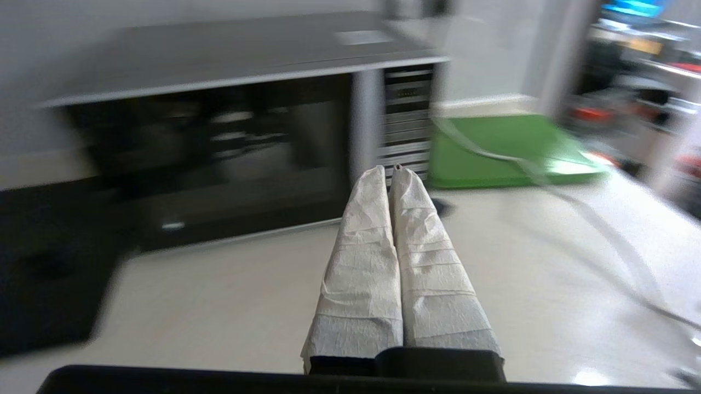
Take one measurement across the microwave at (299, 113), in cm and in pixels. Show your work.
Real span ~ 45.9 cm
Edges: (84, 148), (433, 92)
Span in pixels = sqrt((433 - 84)**2 + (148 - 92)**2) = 353 px
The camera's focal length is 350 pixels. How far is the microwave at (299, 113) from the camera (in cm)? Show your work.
Distance from the camera = focal length * real span / span in pixels = 350 * 45.9 / 353 = 45.5 cm
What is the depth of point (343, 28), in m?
0.616
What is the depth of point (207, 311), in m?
0.497
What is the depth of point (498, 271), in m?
0.544
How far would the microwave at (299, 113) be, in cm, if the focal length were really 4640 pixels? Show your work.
Distance from the camera = focal length * real span / span in pixels = 4640 * 45.9 / 353 = 603.3 cm
